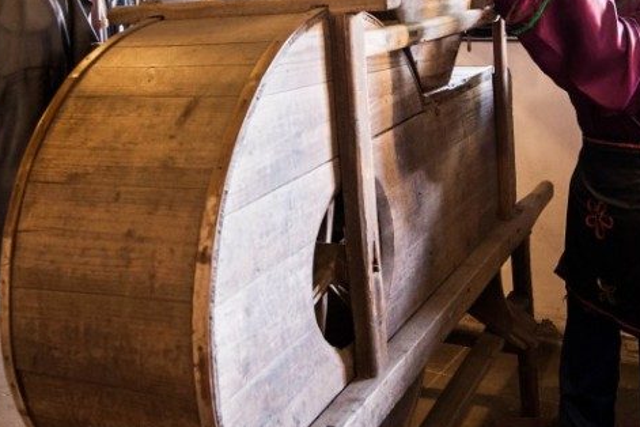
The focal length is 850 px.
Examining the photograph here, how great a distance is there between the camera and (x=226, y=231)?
1.34 meters

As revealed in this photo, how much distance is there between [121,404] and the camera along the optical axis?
144 cm

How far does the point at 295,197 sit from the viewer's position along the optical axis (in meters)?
1.57

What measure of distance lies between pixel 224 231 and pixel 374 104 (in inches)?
27.7

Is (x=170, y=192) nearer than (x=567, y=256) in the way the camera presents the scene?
Yes

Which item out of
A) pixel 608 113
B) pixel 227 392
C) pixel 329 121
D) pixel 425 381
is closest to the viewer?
pixel 227 392

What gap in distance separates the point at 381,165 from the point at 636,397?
2.16 m

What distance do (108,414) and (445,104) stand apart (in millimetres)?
1360

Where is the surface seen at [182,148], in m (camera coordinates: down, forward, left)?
(-0.11, 1.40, 0.23)

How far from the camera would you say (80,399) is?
4.83ft

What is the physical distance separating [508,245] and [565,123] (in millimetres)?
1240

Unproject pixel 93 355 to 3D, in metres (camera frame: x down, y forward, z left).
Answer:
(0.24, 1.43, 0.38)

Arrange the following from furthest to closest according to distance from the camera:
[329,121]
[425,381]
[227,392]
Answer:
[425,381] > [329,121] > [227,392]

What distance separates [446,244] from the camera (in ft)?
7.98

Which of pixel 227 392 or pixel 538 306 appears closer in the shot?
pixel 227 392

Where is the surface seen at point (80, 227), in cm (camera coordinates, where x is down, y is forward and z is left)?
(2, 143, 41)

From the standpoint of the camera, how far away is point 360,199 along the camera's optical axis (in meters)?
1.75

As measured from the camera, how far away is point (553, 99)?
3.85m

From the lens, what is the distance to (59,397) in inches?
58.6

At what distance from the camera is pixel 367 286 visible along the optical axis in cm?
180

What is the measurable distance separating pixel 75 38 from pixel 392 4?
2.54ft

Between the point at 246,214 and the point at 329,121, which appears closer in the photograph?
the point at 246,214

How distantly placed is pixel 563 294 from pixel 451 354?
0.60 m
